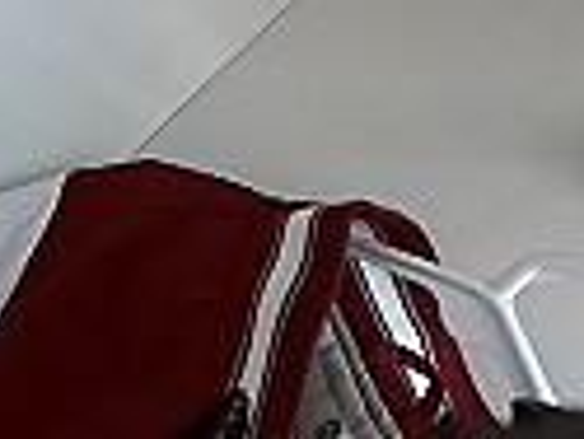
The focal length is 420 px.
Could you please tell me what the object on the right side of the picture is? A white hanger
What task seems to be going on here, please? A garment seems to be being put on or taken off a hanger.
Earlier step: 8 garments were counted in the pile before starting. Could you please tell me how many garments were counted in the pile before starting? 8 garments
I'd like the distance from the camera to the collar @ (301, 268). about 17.8 cm
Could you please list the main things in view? A dark red and white garment, a white hanger, dark gripper tips, and a pale background
